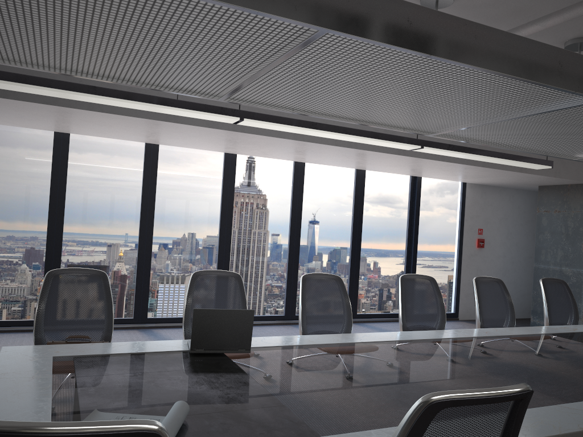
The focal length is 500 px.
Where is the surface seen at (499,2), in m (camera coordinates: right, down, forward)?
(1.58, -1.65, 3.85)

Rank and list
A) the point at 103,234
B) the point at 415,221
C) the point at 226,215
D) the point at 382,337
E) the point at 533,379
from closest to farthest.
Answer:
the point at 533,379
the point at 382,337
the point at 103,234
the point at 226,215
the point at 415,221

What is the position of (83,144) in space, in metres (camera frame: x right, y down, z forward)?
(-2.76, -0.98, 6.69)

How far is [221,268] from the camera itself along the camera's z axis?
7505 mm

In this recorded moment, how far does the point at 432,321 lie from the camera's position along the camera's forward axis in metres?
4.68

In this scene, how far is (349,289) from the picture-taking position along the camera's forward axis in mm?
8449

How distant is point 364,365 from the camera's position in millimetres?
3015

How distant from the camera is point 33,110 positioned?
508 cm

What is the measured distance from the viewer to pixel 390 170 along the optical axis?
26.9 feet

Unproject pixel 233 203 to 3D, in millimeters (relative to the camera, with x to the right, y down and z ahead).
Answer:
(-875, -218, 7568)

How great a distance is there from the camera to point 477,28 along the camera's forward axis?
7.20ft

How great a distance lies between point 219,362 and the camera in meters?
2.88

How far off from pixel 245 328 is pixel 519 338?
2.44 metres

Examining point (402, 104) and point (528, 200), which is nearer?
point (402, 104)

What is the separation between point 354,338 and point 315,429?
1747 mm

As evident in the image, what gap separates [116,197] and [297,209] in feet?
8.95

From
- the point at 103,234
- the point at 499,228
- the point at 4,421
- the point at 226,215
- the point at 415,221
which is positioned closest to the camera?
the point at 4,421

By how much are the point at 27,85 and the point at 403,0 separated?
2953 millimetres

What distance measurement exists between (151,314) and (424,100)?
5410 mm

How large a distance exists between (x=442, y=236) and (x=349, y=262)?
1.99 metres

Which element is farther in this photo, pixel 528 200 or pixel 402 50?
pixel 528 200

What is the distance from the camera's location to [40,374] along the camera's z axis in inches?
96.8

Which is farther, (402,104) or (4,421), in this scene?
(402,104)
